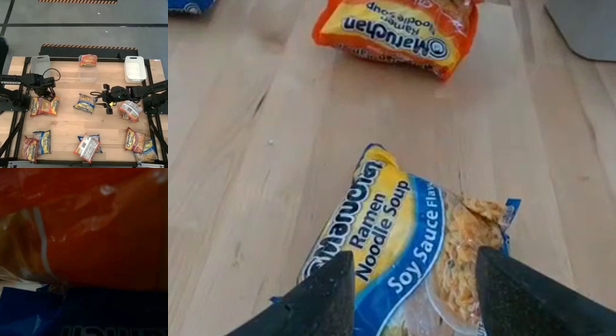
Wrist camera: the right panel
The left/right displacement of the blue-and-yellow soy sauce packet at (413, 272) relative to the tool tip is 1.0 centimetres right.
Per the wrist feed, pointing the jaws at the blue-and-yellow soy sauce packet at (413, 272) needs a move down.
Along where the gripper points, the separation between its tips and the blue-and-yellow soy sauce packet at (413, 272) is 8.8 centimetres.
